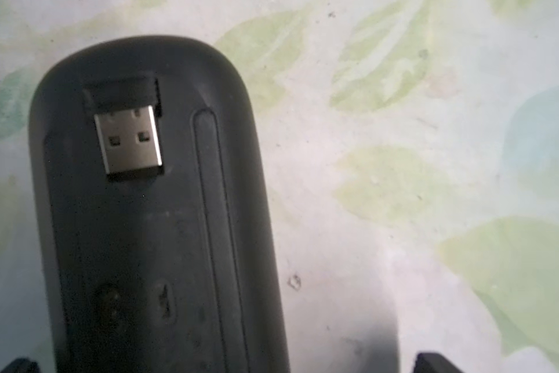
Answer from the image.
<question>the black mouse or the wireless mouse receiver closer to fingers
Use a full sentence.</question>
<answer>In the comparison of the black mouse and the wireless mouse receiver, the gripper's nearest is the black mouse.</answer>
